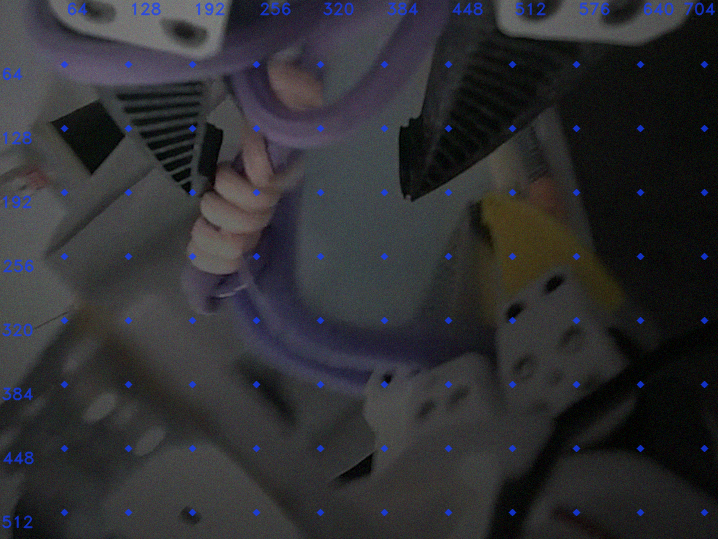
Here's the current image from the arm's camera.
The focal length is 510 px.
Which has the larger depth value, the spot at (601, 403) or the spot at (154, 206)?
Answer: spot at (154, 206)
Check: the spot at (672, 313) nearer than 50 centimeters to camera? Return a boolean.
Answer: True
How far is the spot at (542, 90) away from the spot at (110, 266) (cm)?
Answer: 67.8
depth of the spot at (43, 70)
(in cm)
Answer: 150.0
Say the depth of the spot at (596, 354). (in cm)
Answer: 9.0
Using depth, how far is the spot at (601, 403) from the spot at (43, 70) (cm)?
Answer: 184.4
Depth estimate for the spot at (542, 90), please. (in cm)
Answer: 9.0
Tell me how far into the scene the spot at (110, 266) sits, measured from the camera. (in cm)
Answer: 66.1
